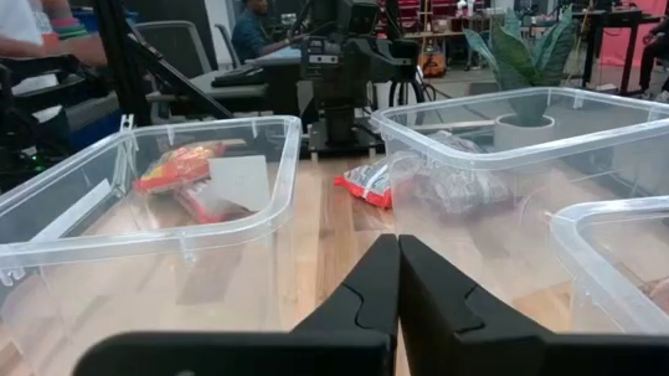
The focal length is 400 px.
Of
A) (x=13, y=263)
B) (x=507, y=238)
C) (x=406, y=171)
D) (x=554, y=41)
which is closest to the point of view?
(x=13, y=263)

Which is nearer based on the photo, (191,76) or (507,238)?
(507,238)

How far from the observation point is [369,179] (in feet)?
1.893

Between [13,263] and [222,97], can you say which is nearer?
[13,263]

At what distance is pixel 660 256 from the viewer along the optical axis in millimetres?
194

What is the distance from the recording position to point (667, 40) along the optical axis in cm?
429.1

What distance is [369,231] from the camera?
48.9 centimetres

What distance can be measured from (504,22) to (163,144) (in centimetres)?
49.0

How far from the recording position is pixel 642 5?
14.569 feet

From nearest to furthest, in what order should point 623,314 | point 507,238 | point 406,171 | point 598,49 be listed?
point 623,314 → point 507,238 → point 406,171 → point 598,49

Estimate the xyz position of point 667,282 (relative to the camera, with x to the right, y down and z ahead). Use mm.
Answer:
(173, 49, 198)

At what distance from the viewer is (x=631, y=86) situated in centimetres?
472.9

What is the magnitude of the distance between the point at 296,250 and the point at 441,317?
0.410 meters

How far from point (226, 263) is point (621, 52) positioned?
20.208 ft

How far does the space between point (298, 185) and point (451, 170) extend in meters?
0.366

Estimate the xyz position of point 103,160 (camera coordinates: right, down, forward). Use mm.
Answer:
(-205, -24, 369)

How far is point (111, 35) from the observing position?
664mm

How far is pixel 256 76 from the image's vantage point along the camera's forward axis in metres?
1.213

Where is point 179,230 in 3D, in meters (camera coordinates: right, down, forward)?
(-0.077, 0.021, 0.205)

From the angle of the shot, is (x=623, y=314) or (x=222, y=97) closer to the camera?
(x=623, y=314)

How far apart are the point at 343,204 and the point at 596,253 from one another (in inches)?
16.51

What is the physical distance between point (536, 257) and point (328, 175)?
387mm

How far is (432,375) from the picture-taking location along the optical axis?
0.071m
